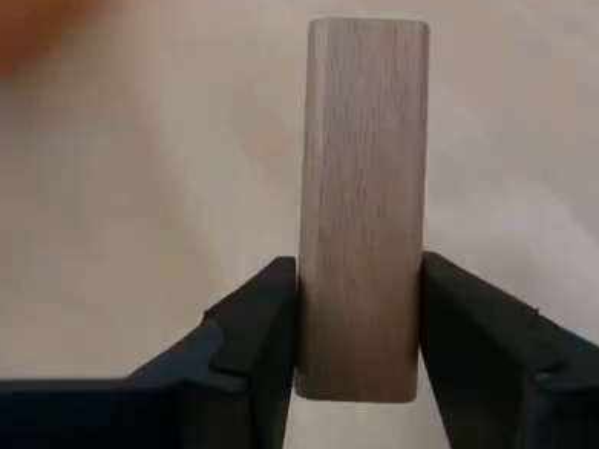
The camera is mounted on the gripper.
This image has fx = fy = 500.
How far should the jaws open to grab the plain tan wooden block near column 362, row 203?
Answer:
about 2.3 centimetres
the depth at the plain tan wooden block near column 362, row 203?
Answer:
about 9.6 centimetres
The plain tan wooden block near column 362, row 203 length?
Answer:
about 7.3 centimetres
